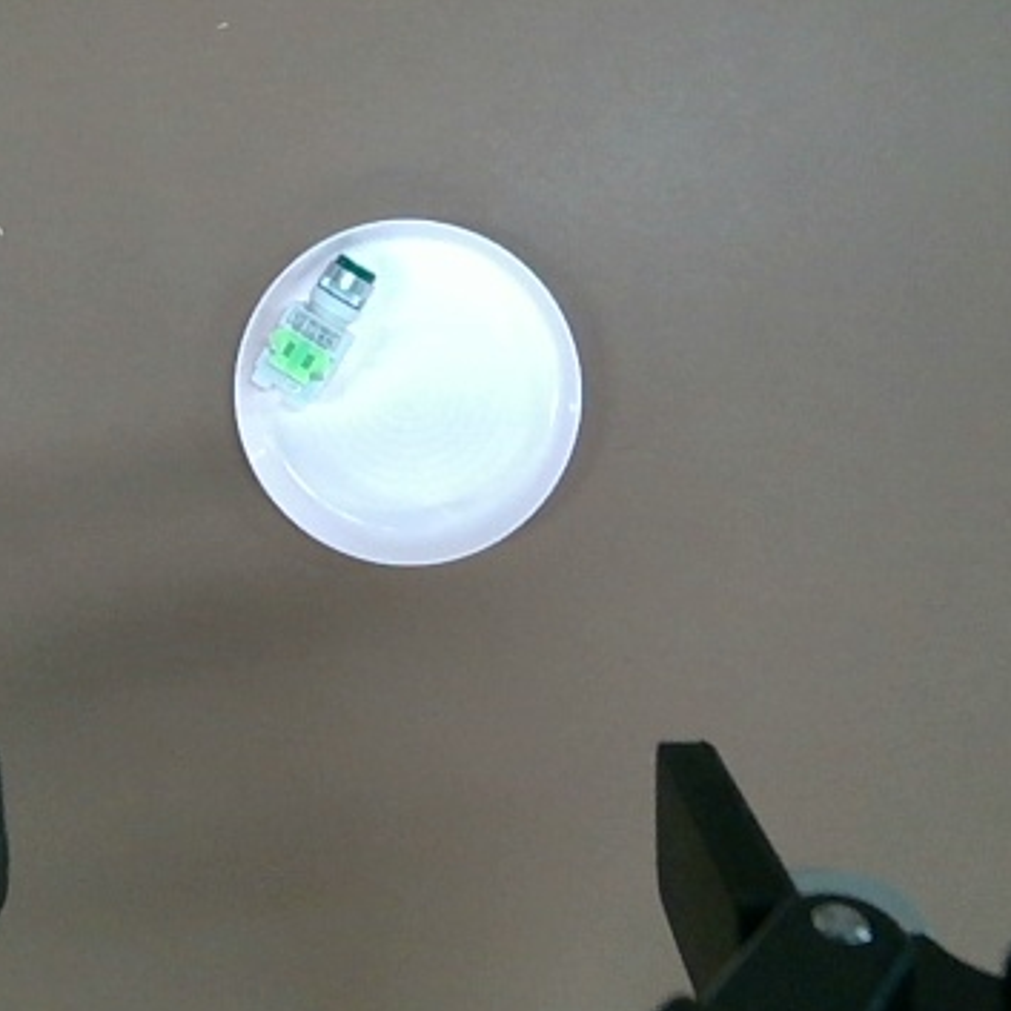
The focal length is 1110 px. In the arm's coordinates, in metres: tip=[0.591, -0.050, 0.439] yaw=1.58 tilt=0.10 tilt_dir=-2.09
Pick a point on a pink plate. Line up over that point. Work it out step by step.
Pink plate: pixel (442, 428)
Spot straight below the gripper: (450, 420)
Gap right in the image ≈ -0.005 m
Gap up in the image ≈ -0.005 m
Image right, in the arm's axes = (cos(yaw), sin(yaw)) = (cos(1.58), sin(1.58)) = (-0.009, 1.000)
Image up, in the arm's axes = (-sin(yaw), cos(yaw)) = (-1.000, -0.009)
Move = gap right × image right + gap up × image up = -0.005 × (-0.009, 1.000) + (-0.005) × (-1.000, -0.009) = (0.005, -0.005) m
Target = tip + move = (0.591, -0.050) + (0.005, -0.005) = (0.596, -0.055) m
Distance to move = √(0.005² + (-0.005)²) = 0.007 m
Lined up before the move (within 0.02 m)? 0.007 < 0.02, so yes
